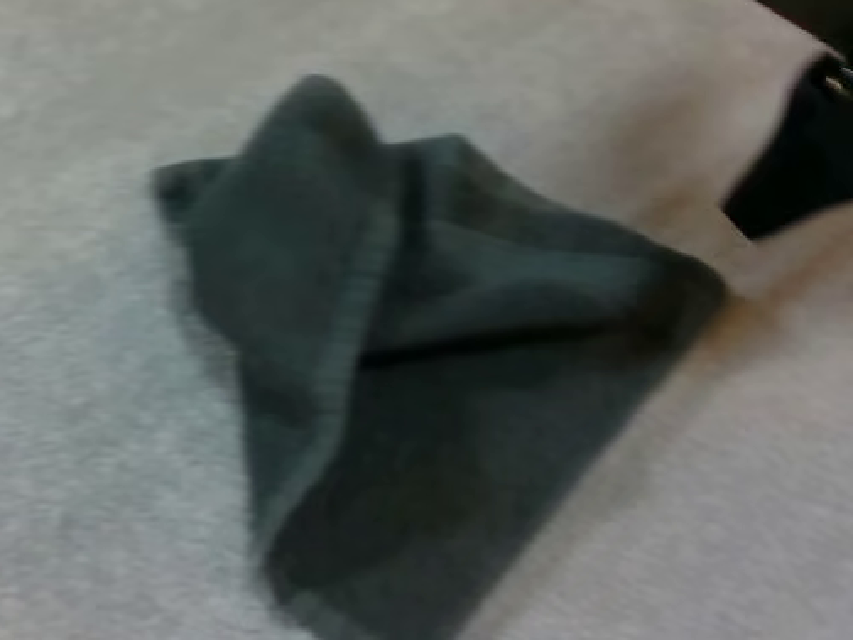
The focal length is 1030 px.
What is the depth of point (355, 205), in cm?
43.8
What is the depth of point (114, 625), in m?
0.37
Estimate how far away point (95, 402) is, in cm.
41.1
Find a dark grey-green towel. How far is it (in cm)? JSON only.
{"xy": [445, 335], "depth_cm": 42.4}
